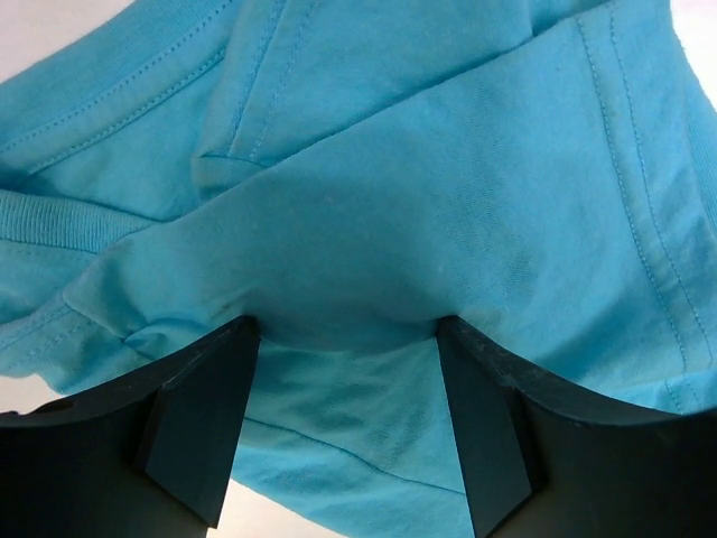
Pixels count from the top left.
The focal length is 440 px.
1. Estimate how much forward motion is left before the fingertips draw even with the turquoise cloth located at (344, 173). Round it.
About 2 centimetres along the axis.
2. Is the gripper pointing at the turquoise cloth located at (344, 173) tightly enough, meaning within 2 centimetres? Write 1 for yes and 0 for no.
0
